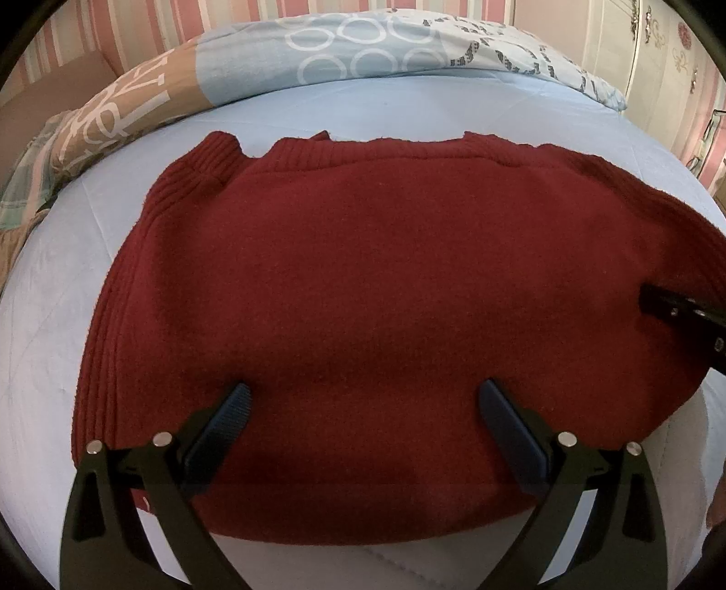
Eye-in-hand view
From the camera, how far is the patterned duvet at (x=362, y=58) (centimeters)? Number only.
39.3
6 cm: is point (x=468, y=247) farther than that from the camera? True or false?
true
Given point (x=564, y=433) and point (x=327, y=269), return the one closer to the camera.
point (x=564, y=433)
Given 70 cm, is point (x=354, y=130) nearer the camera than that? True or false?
true
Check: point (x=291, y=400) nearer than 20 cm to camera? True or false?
true
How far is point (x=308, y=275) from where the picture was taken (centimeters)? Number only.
12.3
